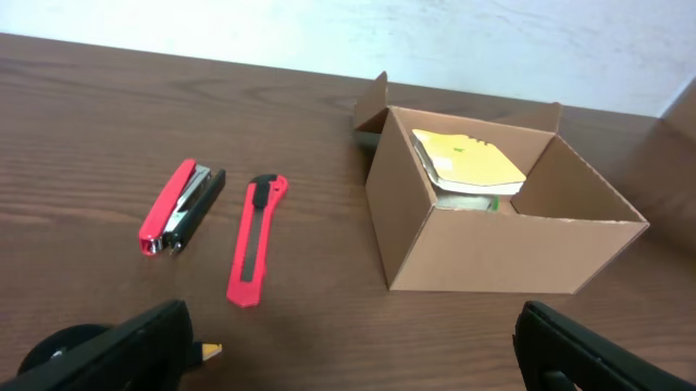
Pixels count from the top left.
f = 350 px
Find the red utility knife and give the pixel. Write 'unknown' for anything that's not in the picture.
column 253, row 239

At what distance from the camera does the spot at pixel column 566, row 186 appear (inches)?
Approx. 13.8 inches.

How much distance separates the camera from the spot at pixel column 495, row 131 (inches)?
Approx. 14.2 inches.

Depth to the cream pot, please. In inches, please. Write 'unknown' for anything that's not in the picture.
unknown

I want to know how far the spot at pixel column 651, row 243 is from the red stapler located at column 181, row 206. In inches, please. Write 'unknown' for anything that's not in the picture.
Approx. 21.1 inches.

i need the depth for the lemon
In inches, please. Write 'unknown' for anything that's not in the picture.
unknown

